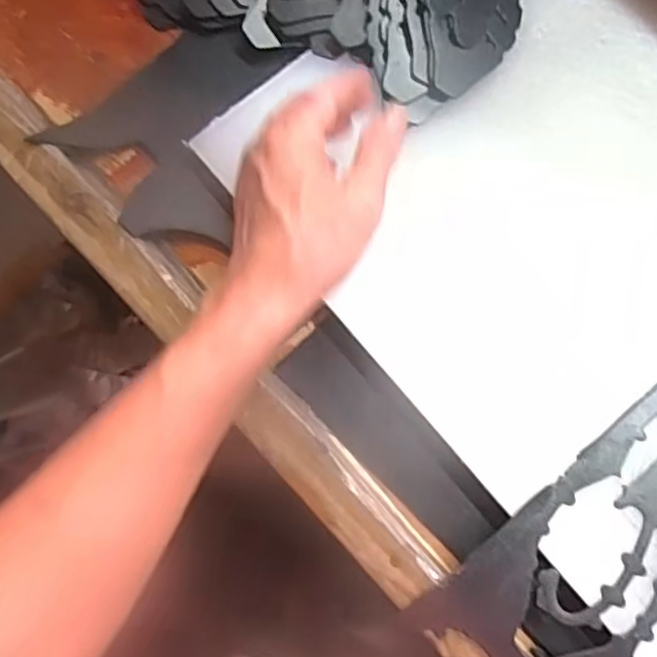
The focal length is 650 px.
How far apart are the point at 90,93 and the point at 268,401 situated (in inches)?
10.18

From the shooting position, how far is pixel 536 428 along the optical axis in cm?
39.7

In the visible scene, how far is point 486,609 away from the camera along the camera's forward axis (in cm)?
37.5

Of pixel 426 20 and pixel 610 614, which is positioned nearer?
pixel 610 614

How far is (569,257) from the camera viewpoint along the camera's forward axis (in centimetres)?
43.1

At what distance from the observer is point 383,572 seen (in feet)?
1.254

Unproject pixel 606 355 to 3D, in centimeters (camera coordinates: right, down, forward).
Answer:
(18.1, 1.8, 40.6)

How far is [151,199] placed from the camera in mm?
443

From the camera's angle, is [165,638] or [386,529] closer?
[386,529]

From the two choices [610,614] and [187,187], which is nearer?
[610,614]

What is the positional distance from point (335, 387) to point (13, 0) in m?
0.366

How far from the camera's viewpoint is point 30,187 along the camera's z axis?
43.9 cm

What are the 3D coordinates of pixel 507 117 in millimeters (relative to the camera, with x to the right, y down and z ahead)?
(122, -143, 429)

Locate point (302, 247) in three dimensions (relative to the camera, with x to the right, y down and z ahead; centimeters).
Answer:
(-1.2, -3.8, 30.6)

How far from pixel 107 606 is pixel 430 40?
1.214ft

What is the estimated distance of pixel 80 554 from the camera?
0.293 m

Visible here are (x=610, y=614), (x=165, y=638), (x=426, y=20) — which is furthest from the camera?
(x=165, y=638)

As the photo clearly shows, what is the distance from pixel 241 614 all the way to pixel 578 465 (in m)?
0.441

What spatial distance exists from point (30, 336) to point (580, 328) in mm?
952

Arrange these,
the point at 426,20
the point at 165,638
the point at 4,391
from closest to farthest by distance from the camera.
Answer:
the point at 426,20 < the point at 165,638 < the point at 4,391

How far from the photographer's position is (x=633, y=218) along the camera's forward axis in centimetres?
41.9

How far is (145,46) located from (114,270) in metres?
0.171

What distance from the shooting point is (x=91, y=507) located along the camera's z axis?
0.295 meters
